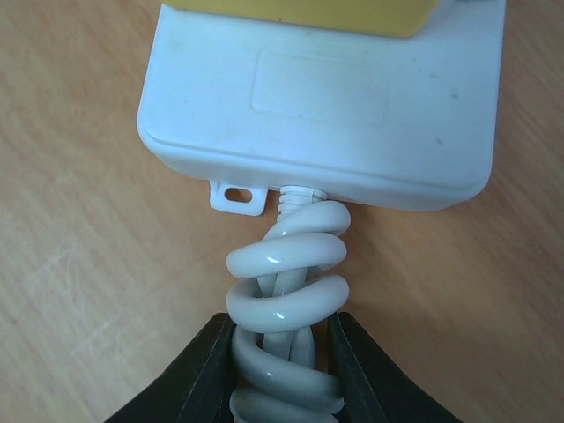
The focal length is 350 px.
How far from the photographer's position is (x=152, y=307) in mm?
100

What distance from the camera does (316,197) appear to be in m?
0.085

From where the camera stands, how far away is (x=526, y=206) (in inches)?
4.05

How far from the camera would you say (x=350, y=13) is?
0.069 metres

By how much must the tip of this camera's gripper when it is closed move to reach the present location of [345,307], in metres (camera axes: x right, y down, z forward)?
(0.018, -0.005, 0.005)

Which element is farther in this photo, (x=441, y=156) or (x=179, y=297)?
(x=179, y=297)

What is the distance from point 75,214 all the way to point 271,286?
0.213 feet

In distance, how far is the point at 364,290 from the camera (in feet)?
0.329

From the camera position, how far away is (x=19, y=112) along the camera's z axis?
107mm

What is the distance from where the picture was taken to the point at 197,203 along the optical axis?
10.3 cm

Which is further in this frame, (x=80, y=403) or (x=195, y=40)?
(x=80, y=403)

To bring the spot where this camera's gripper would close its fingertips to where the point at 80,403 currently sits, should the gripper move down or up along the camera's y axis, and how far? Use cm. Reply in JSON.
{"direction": "down", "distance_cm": 2.1}

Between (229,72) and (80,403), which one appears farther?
(80,403)

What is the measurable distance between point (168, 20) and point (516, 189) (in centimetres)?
10.6

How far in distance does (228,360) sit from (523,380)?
0.085 meters

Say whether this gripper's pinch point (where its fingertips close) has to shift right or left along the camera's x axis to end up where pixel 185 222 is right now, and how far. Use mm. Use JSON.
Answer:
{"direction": "left", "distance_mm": 28}

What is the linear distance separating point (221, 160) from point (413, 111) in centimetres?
4.2

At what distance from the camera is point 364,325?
0.099 meters

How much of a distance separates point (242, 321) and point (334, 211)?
0.032 meters

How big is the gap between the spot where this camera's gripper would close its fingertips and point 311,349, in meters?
0.014

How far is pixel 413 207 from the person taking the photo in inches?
3.45

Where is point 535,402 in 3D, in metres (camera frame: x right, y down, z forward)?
(0.072, 0.054, 0.097)

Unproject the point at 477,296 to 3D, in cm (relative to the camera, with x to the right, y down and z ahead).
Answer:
(5.8, 2.5, 10.0)

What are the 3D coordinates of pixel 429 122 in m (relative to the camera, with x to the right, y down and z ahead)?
(0.032, -0.018, 0.073)
